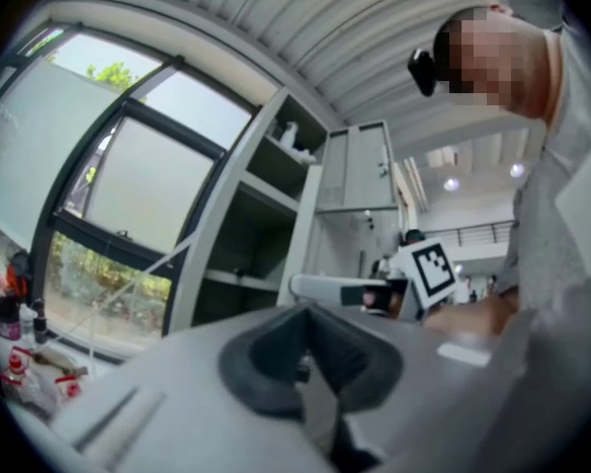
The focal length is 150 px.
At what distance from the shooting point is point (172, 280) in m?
0.728

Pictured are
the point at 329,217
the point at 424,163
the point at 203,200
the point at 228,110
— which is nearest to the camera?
the point at 329,217

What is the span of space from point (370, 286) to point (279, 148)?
20.29 inches

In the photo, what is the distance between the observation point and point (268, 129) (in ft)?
1.505

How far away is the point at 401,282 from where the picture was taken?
5.08 inches

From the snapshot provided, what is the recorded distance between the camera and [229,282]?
35.0 centimetres

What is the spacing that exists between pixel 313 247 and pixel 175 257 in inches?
31.34

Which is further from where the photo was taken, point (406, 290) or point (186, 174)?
point (186, 174)

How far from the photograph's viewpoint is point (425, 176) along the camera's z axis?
171.63 inches

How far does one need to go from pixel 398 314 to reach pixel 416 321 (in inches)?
0.76

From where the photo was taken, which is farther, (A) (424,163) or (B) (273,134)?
(A) (424,163)

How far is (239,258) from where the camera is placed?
71.6 cm

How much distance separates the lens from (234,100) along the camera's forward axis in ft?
3.477

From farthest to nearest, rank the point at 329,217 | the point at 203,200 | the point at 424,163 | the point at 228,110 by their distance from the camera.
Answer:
the point at 424,163, the point at 228,110, the point at 203,200, the point at 329,217

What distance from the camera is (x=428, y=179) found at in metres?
4.416

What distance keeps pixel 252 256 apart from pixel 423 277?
724 mm

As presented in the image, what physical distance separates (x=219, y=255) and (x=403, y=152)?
194.4 cm

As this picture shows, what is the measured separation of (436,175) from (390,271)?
6.803 m

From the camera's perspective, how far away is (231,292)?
2.253ft

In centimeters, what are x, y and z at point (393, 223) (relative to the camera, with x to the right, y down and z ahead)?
(80.3, -10.3, 111.4)

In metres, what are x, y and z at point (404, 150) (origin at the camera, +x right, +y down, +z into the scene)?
(1.175, -0.930, 1.282)

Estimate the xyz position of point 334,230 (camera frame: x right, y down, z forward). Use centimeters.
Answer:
(14.2, -2.2, 54.4)

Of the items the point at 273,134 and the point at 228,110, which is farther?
the point at 228,110
